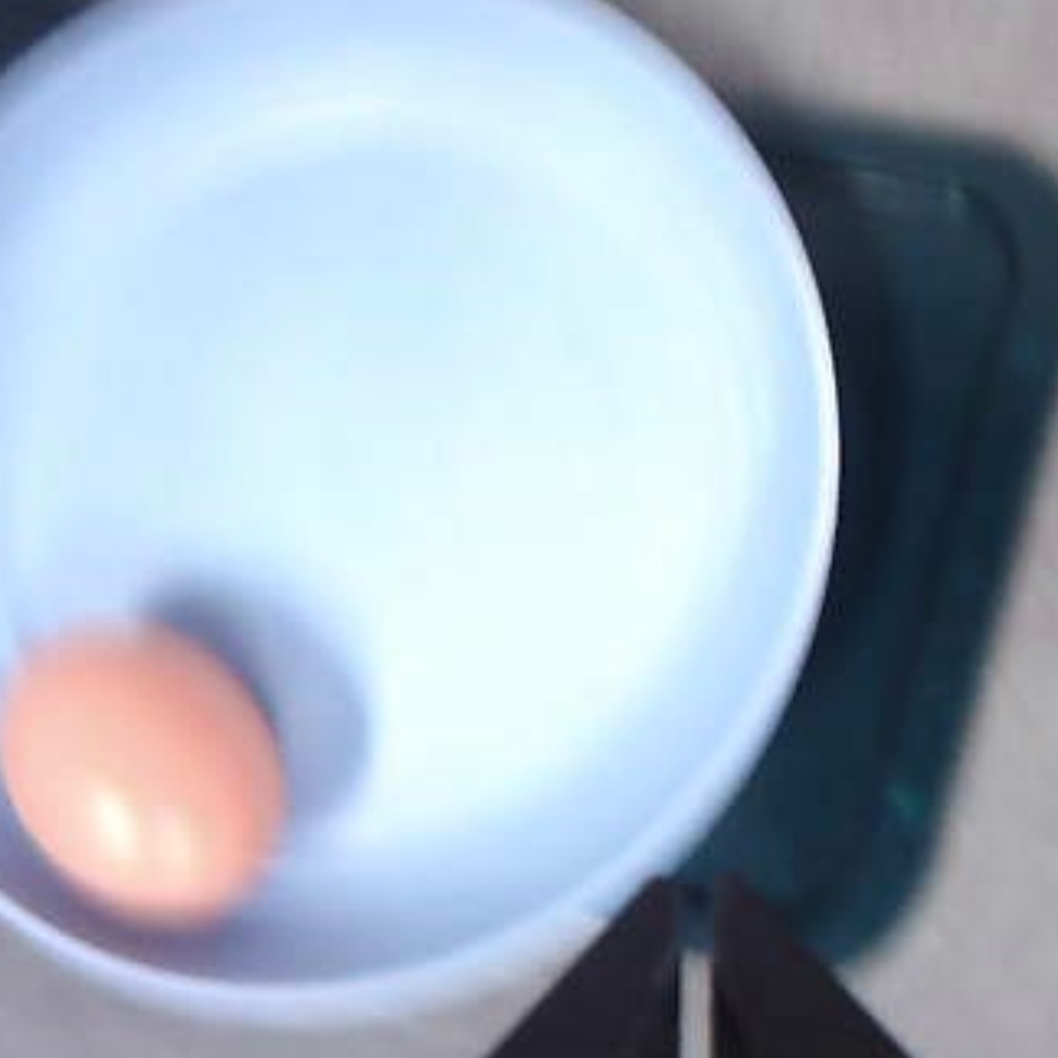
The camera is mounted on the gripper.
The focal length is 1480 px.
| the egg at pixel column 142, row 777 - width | 44 millimetres |
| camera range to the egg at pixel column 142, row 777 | 254 millimetres |
